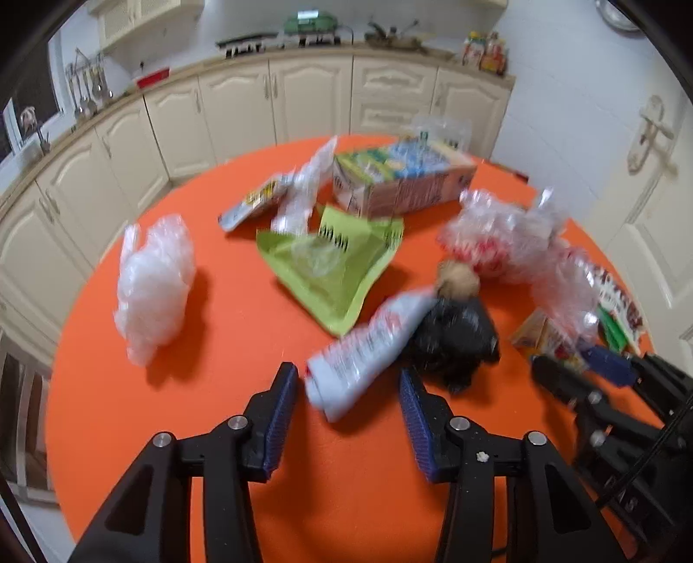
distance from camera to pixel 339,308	14.3 cm
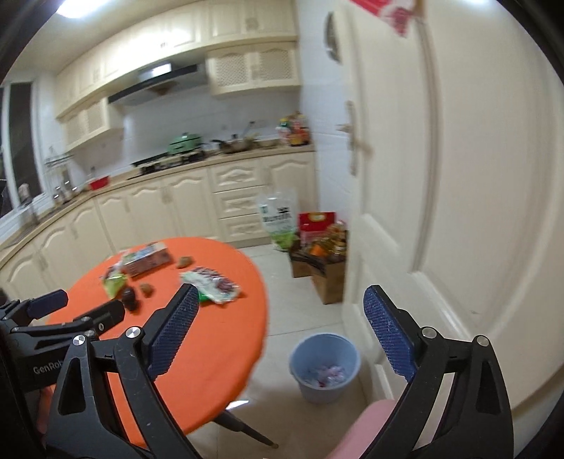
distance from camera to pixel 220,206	161.4 cm
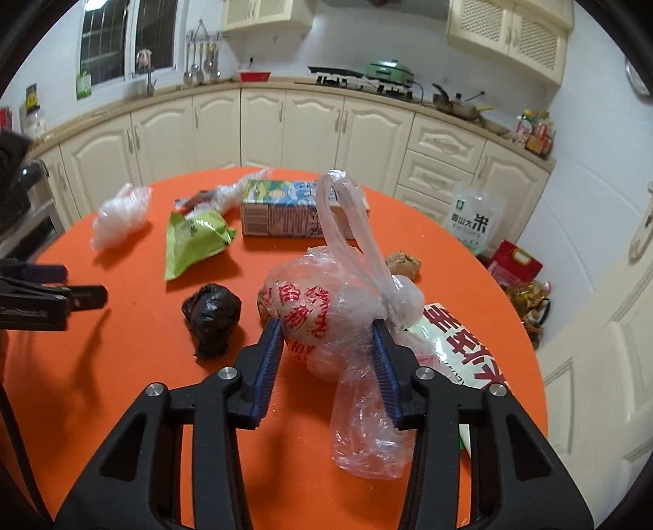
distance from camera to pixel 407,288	12.4 cm
